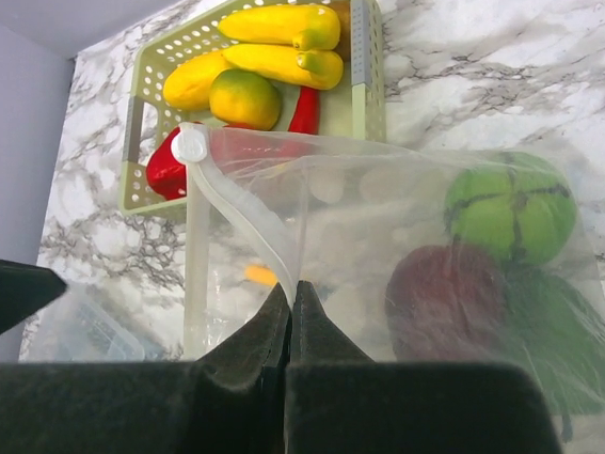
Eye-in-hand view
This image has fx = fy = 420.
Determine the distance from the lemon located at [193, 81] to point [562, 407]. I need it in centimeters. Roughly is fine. Approximately 46 centimeters.
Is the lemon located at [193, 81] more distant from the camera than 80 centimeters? No.
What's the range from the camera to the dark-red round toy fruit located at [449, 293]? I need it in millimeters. Its depth is about 327 millimeters.
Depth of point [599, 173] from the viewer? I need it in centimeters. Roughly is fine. I'd estimate 30 centimeters.
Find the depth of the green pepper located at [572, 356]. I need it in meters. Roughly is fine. 0.28 meters.
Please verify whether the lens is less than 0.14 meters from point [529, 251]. No.
